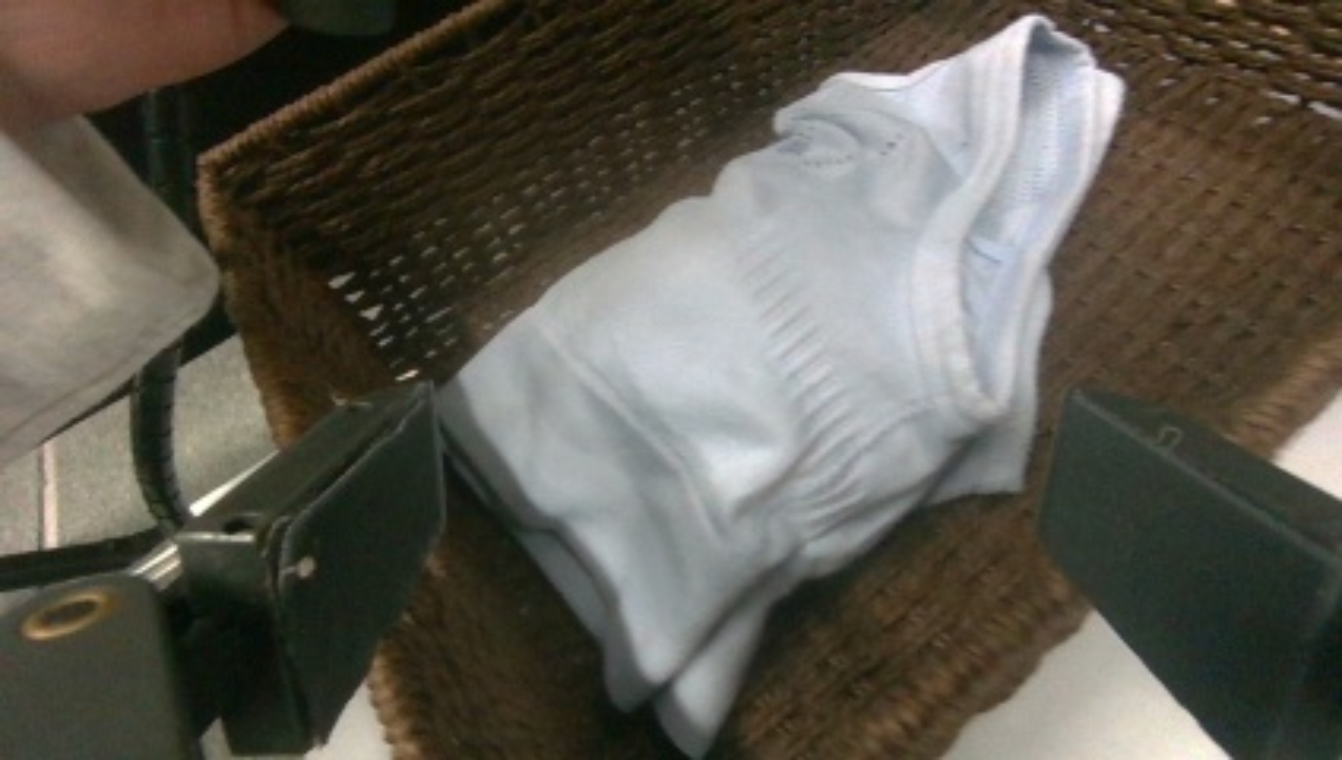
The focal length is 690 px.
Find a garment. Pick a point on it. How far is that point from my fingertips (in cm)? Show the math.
Where the fingertips would meet: pixel (724, 419), depth ~ 11.2 cm
Garment: pixel (792, 362), depth ~ 20.0 cm
Ahead = object depth - fingertip depth = 20.0 - 11.2 = 8.8 cm
Right of the fingertips ~ 2.7 cm
Down from the fingertips ~ -1.1 cm
Total distance = sqrt(ahead**2 + right**2 + down**2) = sqrt(8.8**2 + 2.7**2 + (-1.1)**2) = 9.3 cm
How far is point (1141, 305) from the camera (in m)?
0.254
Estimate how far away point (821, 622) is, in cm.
21.7
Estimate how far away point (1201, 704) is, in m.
0.068
